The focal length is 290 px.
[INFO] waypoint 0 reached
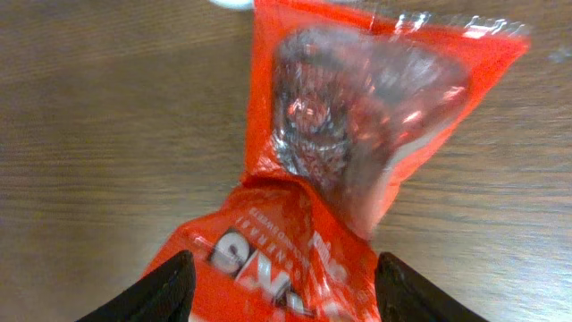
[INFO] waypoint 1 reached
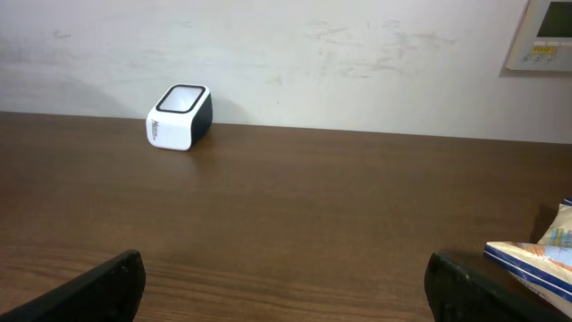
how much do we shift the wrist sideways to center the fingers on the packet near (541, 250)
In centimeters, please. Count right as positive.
+22.4
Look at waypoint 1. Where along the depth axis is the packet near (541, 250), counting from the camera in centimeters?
25.0
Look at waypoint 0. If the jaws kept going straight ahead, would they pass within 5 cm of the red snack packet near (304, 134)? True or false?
true
